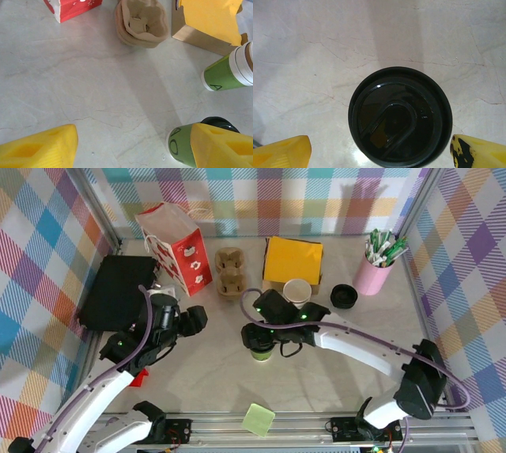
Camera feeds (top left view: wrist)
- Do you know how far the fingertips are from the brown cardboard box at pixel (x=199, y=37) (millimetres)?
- 389 mm
